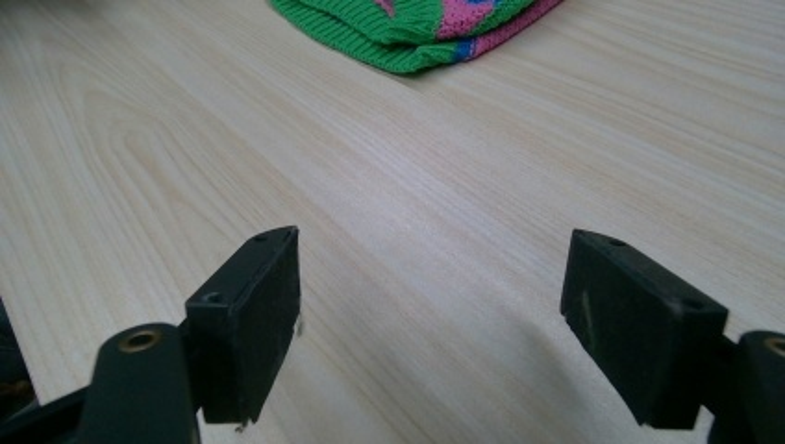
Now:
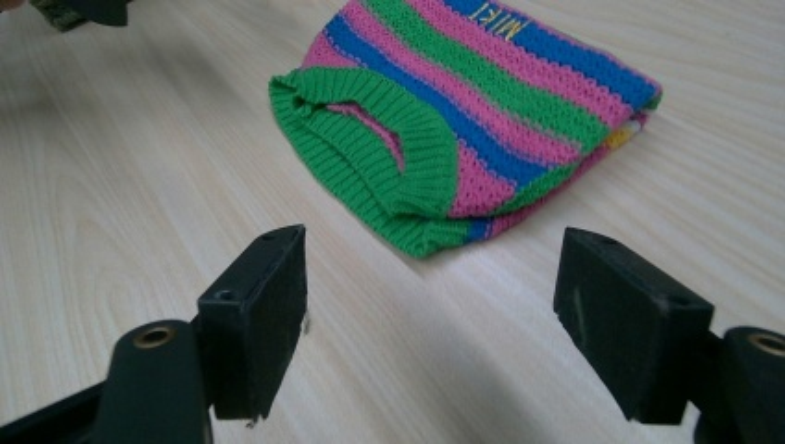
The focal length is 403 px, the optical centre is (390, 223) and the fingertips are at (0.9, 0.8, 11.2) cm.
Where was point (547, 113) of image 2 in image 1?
out of view
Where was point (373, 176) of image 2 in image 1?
[367, 25]
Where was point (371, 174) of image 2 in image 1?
[365, 24]
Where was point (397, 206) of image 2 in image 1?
[390, 33]
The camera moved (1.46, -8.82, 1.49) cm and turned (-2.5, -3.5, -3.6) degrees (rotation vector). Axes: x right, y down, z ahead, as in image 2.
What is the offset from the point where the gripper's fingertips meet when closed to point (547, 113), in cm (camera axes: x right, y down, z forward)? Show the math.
In image 1: out of view, so can't triangulate
Estimated depth ~ 16.9 cm
Right of the camera = (x - centre x) * depth / focal length = (547 - 390) * 16.9 / 403 = 6.6 cm
Down from the camera = (y - centre y) * depth / focal length = (113 - 223) * 16.9 / 403 = -4.6 cm
From the fingertips = (right, down, depth) - fingertips = (6.6, -4.6, 16.9) - (0.9, 0.8, 11.2) = (5.7, -5.4, 5.7) cm
Between the fingers? no
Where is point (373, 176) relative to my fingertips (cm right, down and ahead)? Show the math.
In image 1: (367, 25)
Lens distortion: small
Corrected for the turn = (367, 25) rotated by (2.5, 3.5, 3.6) degrees = (405, 3)
Parallax in y = 3 - 176 = -173 px
Pixels from centre = 3 - 223 = -220 px
Depth = (focal length * move down - pixels from centre * move ahead) / parallax = (403 * (-8.82) - (-220) * 1.49) / (-173) = (-3554.46 - (-327.8)) / (-173) = -3226.66 / (-173) = 18.7 cm
Right of the camera = (x - centre x) * depth / focal length = (373 - 390) * 18.7 / 403 = -0.8 cm
Down from the camera = (y - centre y) * depth / focal length = (176 - 223) * 18.7 / 403 = -2.2 cm
From the fingertips = (right, down, depth) - fingertips = (-0.8, -2.2, 18.7) - (0.9, 0.8, 11.2) = (-1.7, -3.0, 7.5) cm
Between the fingers? no
